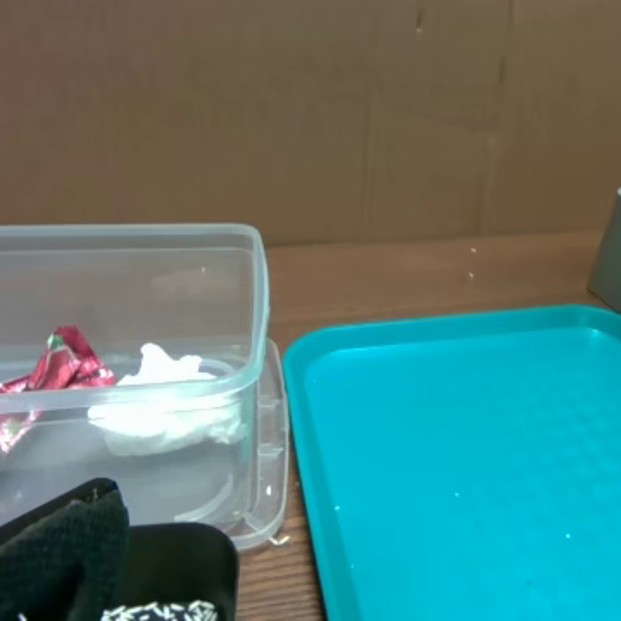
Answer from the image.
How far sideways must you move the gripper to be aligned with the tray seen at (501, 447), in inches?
2.6 inches right

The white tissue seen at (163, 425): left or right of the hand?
left

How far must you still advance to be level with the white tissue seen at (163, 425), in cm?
12.2 centimeters

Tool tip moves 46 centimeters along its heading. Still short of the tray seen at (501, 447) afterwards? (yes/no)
no

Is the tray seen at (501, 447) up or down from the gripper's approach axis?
down

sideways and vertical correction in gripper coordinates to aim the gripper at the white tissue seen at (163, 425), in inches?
3.9 inches left, 3.0 inches down

